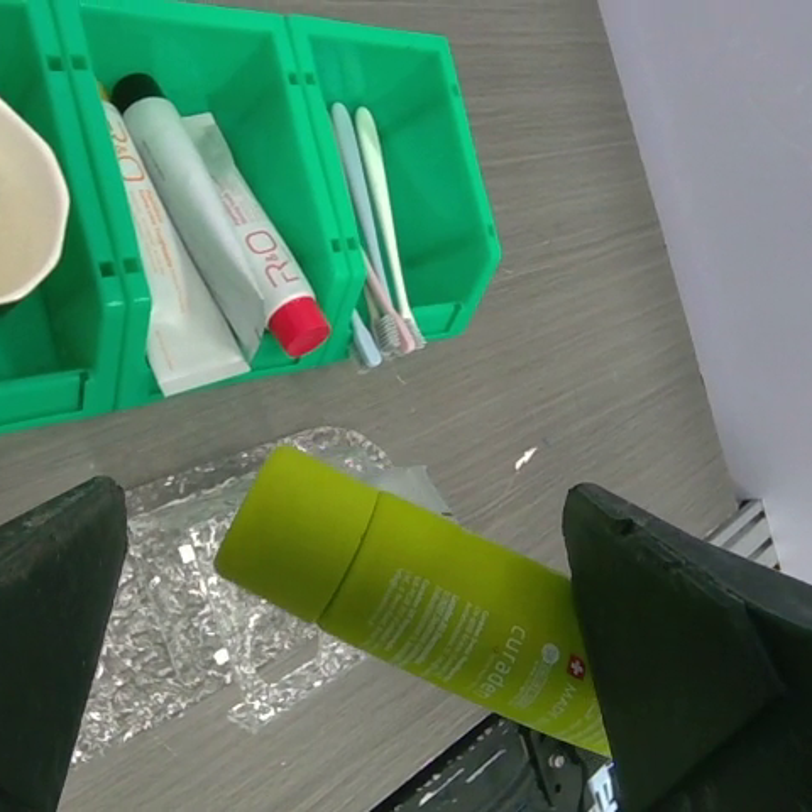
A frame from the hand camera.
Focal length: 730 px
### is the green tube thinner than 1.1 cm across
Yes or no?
no

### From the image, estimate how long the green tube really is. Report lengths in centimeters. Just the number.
6.7

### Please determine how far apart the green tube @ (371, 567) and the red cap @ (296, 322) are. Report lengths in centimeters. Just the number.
25.3

